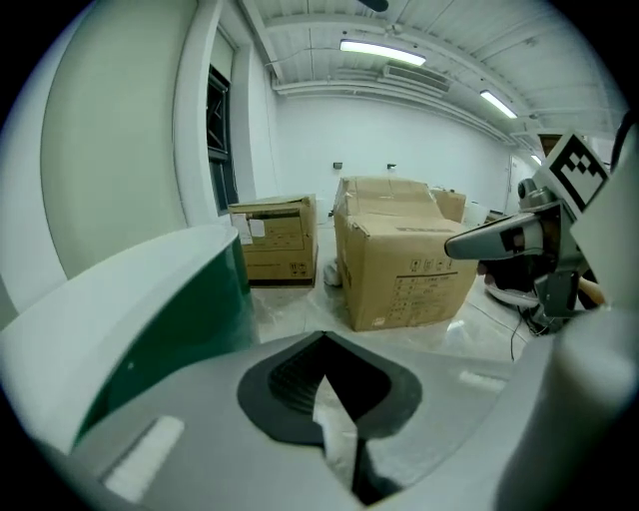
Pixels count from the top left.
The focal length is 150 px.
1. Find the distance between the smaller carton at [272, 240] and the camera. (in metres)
0.79 m
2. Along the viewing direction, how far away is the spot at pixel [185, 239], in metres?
0.39 m
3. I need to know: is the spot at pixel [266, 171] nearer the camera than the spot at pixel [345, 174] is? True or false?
true
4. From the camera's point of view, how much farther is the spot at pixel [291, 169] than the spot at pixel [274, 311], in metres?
1.72 m
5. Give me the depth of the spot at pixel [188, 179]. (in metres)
0.67 m
